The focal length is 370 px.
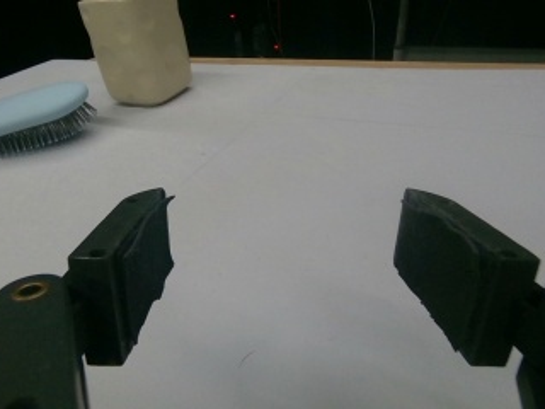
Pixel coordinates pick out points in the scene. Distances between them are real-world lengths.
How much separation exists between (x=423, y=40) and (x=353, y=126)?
1472 millimetres

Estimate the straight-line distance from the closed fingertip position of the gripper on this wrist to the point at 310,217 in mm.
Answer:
109

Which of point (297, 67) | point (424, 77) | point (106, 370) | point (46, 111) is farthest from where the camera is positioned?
point (297, 67)

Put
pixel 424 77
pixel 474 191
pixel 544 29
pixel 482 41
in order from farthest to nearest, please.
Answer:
pixel 482 41 → pixel 544 29 → pixel 424 77 → pixel 474 191

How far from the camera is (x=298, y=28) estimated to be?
1791 millimetres

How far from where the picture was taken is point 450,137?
0.283 meters

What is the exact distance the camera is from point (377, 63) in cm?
49.7

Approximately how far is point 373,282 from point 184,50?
0.343 m

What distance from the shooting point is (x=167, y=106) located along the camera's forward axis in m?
0.397

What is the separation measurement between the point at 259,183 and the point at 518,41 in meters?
1.575

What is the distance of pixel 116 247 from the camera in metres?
0.069

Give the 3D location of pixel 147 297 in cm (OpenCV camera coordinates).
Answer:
(-2.8, 2.1, 8.2)

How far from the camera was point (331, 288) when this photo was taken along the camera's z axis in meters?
0.176

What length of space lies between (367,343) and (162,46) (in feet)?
1.137

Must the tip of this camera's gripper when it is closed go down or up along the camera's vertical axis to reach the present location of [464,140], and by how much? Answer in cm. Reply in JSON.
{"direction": "up", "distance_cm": 5.3}

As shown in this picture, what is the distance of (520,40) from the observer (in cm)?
139.7

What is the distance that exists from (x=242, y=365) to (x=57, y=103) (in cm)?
28.5

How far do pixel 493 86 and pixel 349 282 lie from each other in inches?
11.19

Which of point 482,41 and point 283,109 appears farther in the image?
point 482,41

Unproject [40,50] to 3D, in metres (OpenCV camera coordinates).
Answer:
(-0.833, -0.553, 1.274)

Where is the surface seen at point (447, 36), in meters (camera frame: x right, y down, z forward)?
(0.692, -0.667, 1.499)

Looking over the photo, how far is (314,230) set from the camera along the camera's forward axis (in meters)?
0.211

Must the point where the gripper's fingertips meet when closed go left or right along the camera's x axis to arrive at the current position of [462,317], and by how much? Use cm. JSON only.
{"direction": "right", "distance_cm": 3.6}

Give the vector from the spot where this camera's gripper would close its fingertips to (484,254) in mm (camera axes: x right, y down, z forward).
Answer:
(37, 3, -41)

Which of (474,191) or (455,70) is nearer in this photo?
(474,191)

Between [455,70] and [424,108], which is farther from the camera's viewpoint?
[455,70]

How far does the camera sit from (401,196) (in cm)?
22.8
